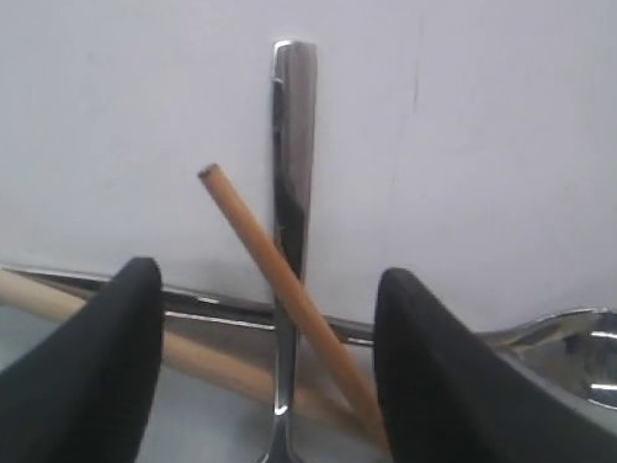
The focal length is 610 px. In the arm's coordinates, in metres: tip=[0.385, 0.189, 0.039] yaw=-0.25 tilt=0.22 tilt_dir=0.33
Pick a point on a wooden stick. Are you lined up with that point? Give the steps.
Wooden stick: at (298, 304)
Spot straight below the gripper: (246, 269)
Offset right in the picture ~ 0.011 m
Offset up in the picture ~ -0.006 m
Picture right, in the arm's axes = (cos(yaw), sin(yaw)) = (cos(-0.25), sin(-0.25)) = (0.969, -0.247)
Picture up, in the arm's axes = (-sin(yaw), cos(yaw)) = (0.247, 0.969)
Move = offset right * picture right + offset up * picture up = 0.011 * (0.969, -0.247) + (-0.006) * (0.247, 0.969) = (0.009, -0.009) m
Target = tip + move = (0.385, 0.189) + (0.009, -0.009) = (0.394, 0.180) m
Length of the move = sqrt(0.009**2 + (-0.009)**2) = 0.013 m
Lined up (within 0.02 m)? 0.013 < 0.02, so yes
